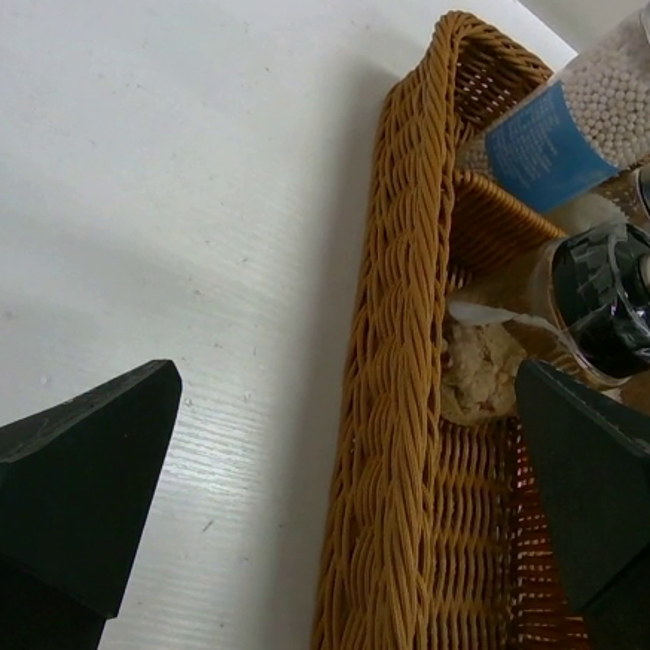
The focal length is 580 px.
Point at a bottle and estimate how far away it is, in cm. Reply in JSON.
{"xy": [594, 304], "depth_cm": 20.4}
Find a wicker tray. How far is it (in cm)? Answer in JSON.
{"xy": [449, 557], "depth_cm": 25.6}
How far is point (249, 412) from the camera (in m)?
0.23
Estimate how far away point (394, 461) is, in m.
0.20
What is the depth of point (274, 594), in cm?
21.3
